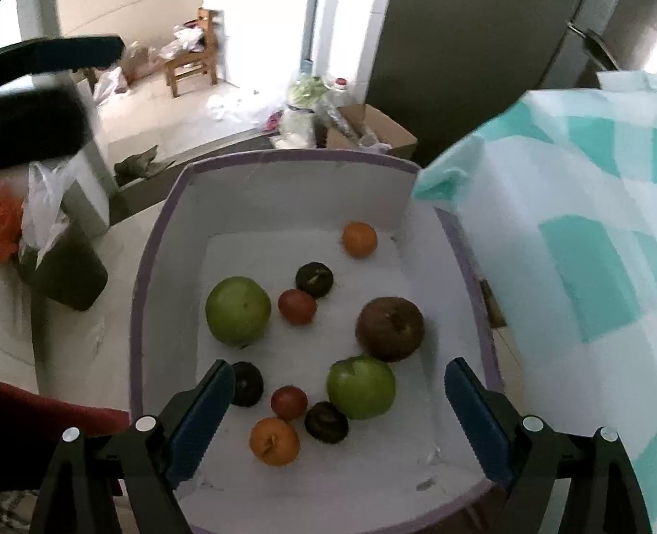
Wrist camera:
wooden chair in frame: yep
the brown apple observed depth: 26.0 centimetres
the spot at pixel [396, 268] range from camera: 36.1 centimetres
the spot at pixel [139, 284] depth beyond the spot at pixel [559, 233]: 9.1 centimetres
